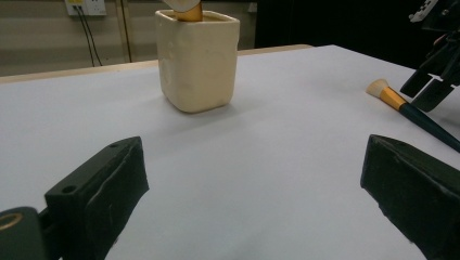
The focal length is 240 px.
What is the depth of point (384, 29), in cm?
101.9
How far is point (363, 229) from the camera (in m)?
0.178
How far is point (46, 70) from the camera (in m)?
1.202
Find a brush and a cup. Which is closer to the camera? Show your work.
Brush: pixel (379, 89), depth ~ 38.4 cm
Cup: pixel (196, 43), depth ~ 24.7 cm
Comparison: 24.7 < 38.4
Closer: cup
